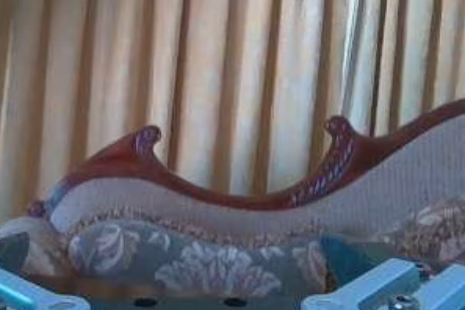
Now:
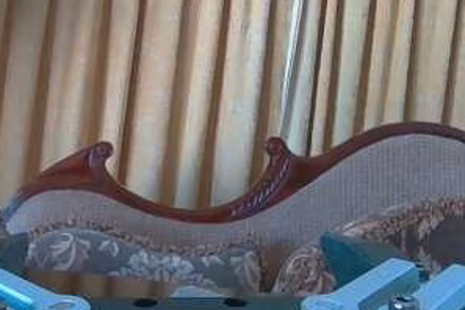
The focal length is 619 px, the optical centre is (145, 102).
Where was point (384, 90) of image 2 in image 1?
[456, 61]
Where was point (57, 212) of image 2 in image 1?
[103, 202]
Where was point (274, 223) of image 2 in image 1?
[339, 209]
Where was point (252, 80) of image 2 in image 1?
[309, 55]
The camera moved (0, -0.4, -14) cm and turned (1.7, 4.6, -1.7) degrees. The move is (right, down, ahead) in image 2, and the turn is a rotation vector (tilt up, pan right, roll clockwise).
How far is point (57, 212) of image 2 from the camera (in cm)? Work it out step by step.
Same point in image 1: (103, 202)
Lens distortion: small
Without the rotation = (103, 202) rotated by (-1.7, -4.6, 1.7) degrees = (49, 220)
Parallax in x = 49 - 57 = -8 px, too small to triangulate
Estimated depth ≈ 187.0 cm
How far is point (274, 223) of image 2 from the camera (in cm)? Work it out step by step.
Same point in image 1: (339, 209)
Lens distortion: small
Without the rotation = (339, 209) rotated by (-1.7, -4.6, 1.7) degrees = (283, 230)
Parallax in x = 283 - 274 = 9 px, too small to triangulate
Estimated depth ≈ 196.3 cm
